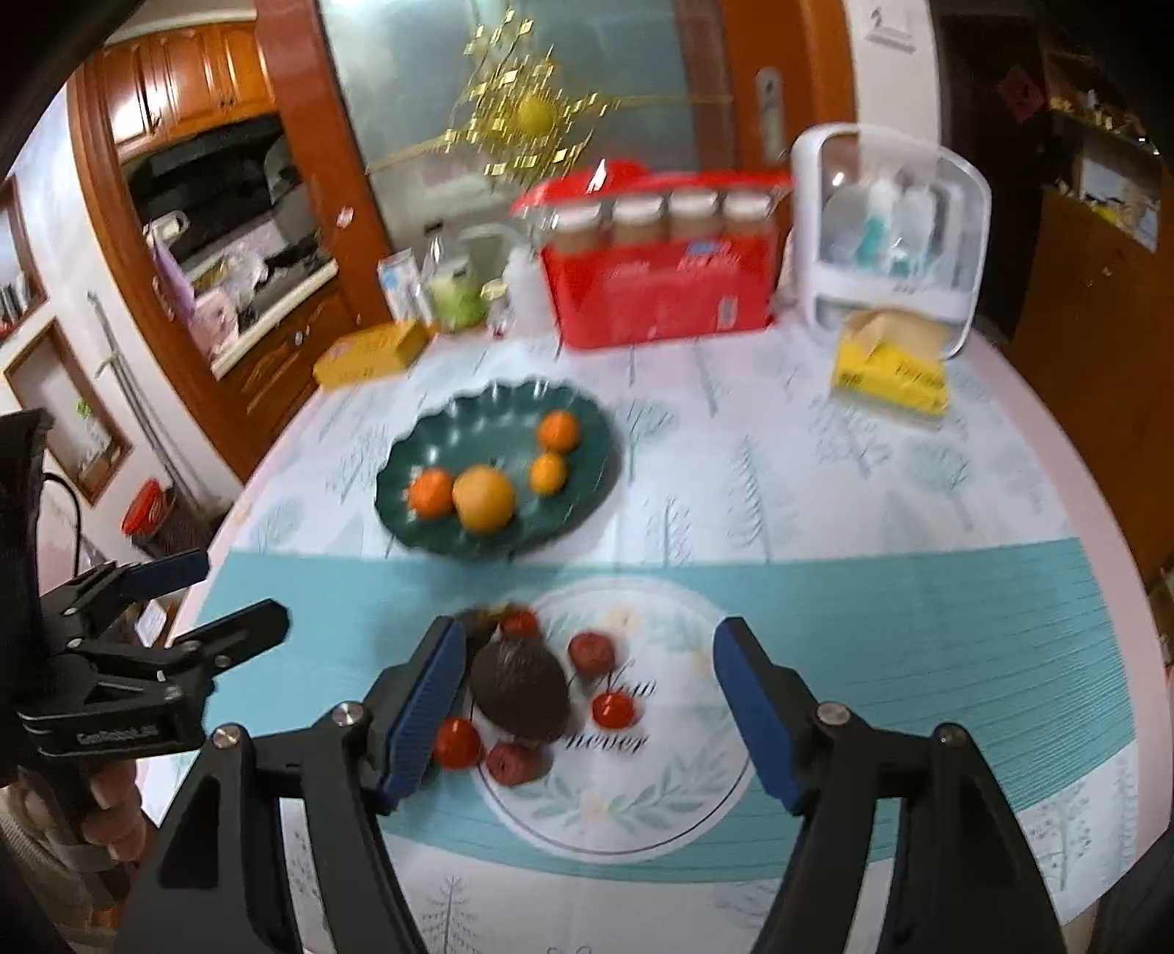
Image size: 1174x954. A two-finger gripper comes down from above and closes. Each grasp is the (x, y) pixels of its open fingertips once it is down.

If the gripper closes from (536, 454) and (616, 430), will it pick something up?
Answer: Yes

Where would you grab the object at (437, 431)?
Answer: [[534, 454], [619, 461]]

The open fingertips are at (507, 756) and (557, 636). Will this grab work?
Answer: Yes

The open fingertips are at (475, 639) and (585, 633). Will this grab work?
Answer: No

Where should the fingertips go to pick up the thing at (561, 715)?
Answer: [[481, 736], [571, 651]]

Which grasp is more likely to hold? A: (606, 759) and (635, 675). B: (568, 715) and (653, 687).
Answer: A

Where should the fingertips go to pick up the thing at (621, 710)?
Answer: [[613, 687], [626, 740]]

